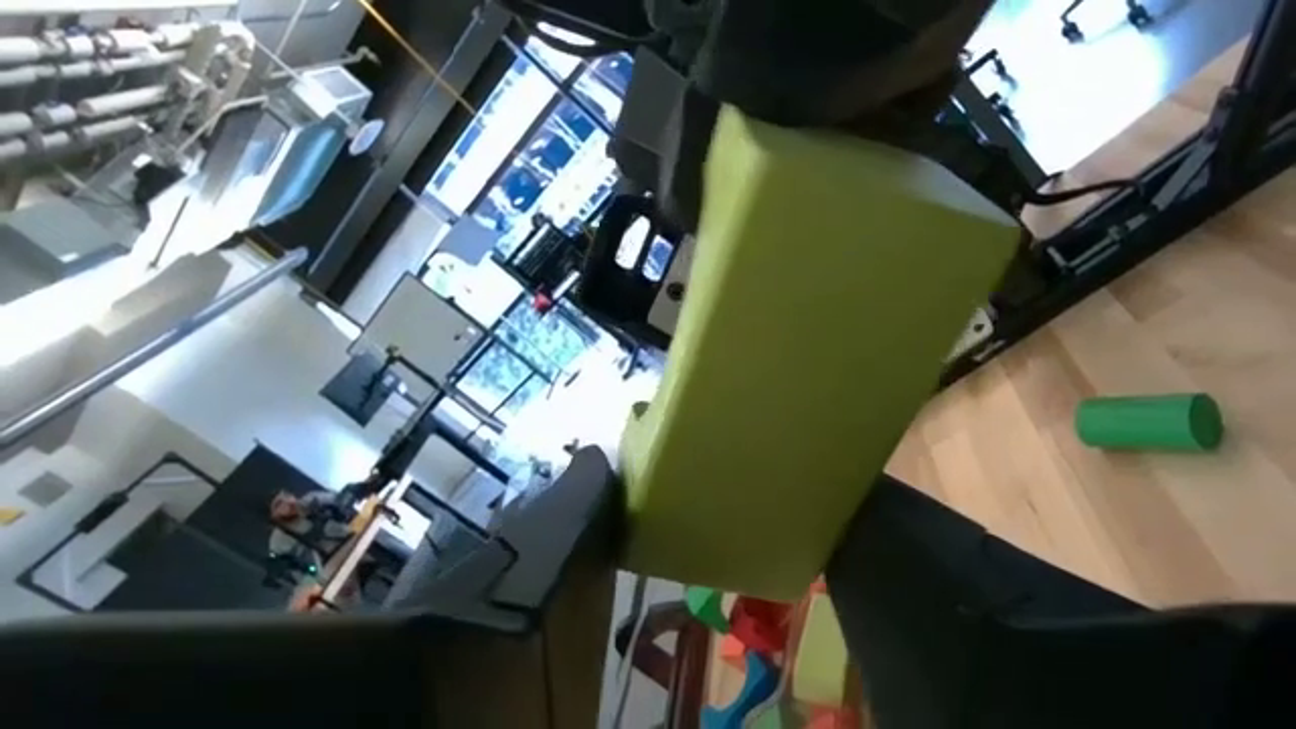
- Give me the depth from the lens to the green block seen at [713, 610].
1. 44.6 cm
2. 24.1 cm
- 1. 44.6 cm
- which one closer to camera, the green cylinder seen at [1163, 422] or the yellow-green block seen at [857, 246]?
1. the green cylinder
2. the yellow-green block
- 2. the yellow-green block
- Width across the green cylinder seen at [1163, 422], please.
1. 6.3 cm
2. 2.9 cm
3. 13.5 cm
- 2. 2.9 cm
